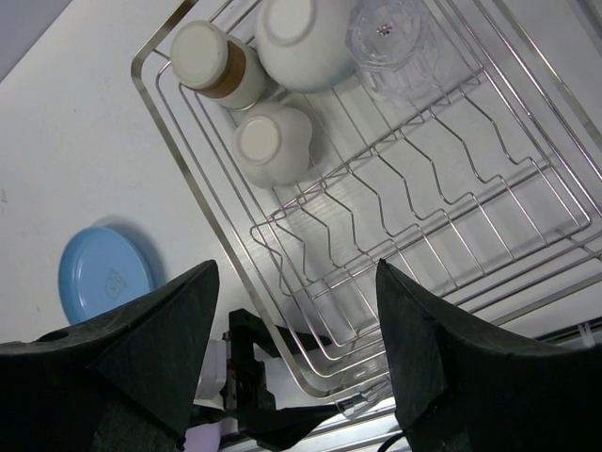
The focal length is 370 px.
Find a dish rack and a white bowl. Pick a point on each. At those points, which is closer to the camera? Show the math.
Dish rack: at (467, 185), depth ≈ 38.1 cm
White bowl: at (299, 33), depth ≈ 34.5 cm
Compare the depths: 34.5 < 38.1
Closer to the camera: white bowl
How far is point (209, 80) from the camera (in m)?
0.364
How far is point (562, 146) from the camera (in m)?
0.346
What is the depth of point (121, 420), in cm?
7.5
